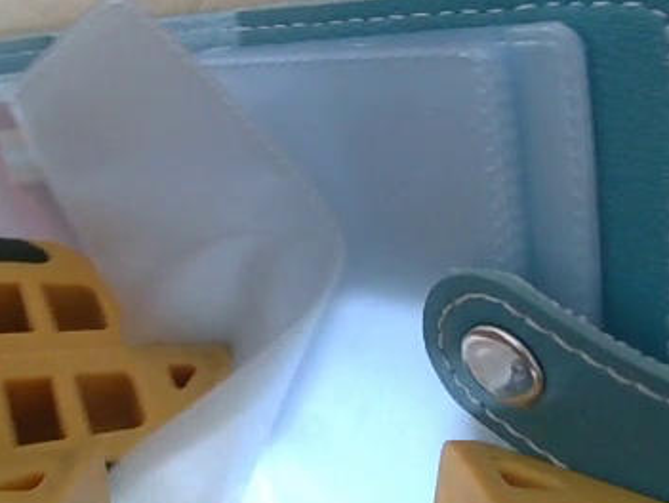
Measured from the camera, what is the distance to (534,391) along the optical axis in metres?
0.083

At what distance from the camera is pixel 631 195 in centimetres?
7.7

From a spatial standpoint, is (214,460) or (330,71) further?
(214,460)

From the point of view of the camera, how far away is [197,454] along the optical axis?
11.0cm

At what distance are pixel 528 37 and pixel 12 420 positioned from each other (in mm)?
82

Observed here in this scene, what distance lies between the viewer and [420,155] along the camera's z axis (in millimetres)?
88

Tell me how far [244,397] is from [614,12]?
0.073 meters

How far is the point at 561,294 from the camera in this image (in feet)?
0.277

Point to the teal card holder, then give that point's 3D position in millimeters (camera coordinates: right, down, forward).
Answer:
(631,136), at (29, -11, 75)

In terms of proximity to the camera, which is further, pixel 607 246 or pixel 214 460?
pixel 214 460

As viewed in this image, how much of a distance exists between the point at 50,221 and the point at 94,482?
7.4 centimetres

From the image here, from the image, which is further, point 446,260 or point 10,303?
point 10,303

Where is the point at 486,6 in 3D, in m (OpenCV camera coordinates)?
(0.016, -0.026, 0.081)

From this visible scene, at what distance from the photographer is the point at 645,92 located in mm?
73

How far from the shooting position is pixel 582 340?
77mm

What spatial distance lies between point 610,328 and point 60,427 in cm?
7.4

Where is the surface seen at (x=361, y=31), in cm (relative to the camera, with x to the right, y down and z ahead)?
(0.3, -2.7, 9.1)

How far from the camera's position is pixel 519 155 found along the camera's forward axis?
8.1 cm
